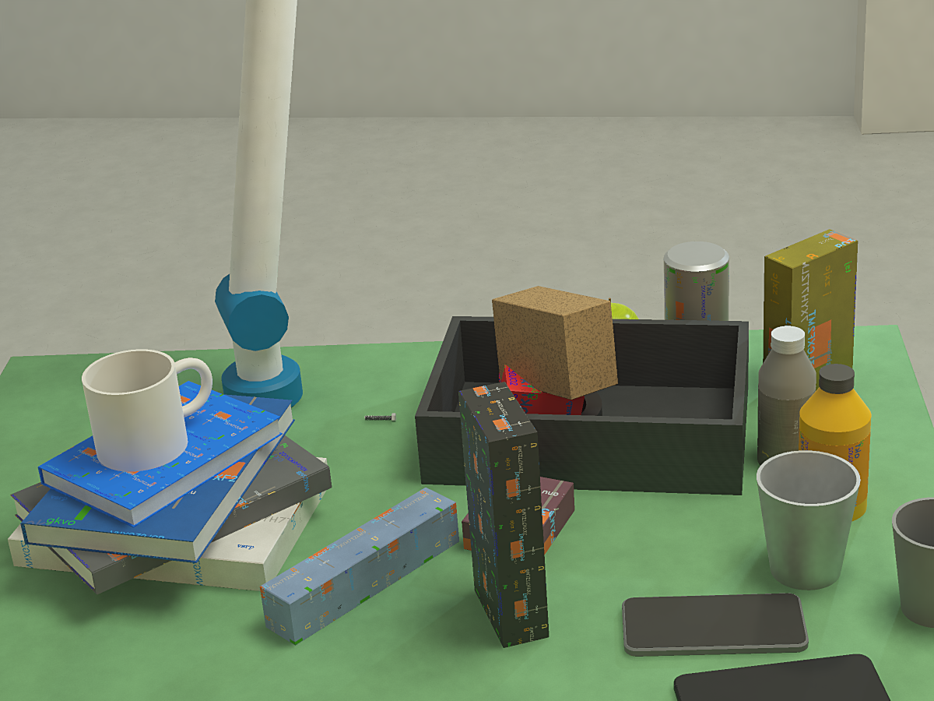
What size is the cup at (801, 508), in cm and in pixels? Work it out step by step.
Physical size ≈ 11.6 cm
Opposite edges: (785, 585), (814, 451)
Apparent size = √((814 − 785)² + (585 − 451)²) = 137 px
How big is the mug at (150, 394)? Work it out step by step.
Physical size ≈ 10.8 cm
Opposite edges: (141, 349), (164, 464)
Apparent size = √((164 − 141)² + (464 − 349)²) = 117 px
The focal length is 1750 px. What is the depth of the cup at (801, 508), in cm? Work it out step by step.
Depth = focal length × physical size / apparent size = 1750 × 11.6 / 137 = 148.2 cm
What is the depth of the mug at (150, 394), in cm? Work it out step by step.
Depth = focal length × physical size / apparent size = 1750 × 10.8 / 117 = 161.5 cm
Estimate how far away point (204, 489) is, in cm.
152.9
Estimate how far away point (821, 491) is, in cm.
149.2
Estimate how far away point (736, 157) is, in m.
4.623
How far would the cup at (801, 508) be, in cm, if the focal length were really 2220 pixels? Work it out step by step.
Depth = focal length × physical size / apparent size = 2220 × 11.6 / 137 = 188.0 cm
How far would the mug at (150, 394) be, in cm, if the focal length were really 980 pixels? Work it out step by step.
Depth = focal length × physical size / apparent size = 980 × 10.8 / 117 = 90.5 cm
